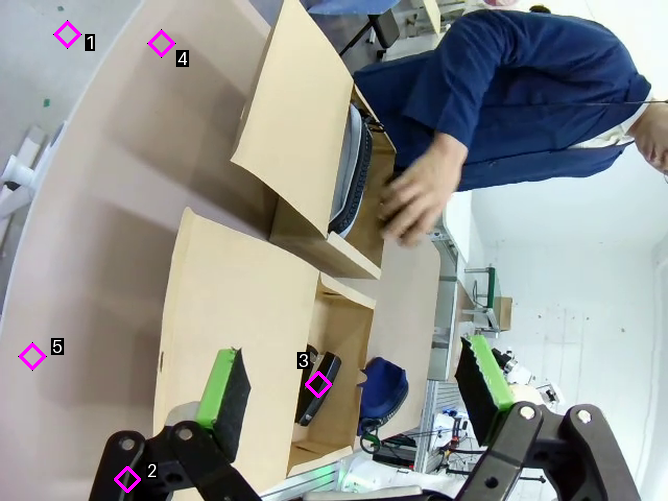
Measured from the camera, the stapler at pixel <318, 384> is 52.7 cm away.
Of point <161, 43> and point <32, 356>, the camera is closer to point <32, 356>.
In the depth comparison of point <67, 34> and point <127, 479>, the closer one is point <127, 479>.
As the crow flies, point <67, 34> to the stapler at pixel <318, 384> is 130.8 cm.
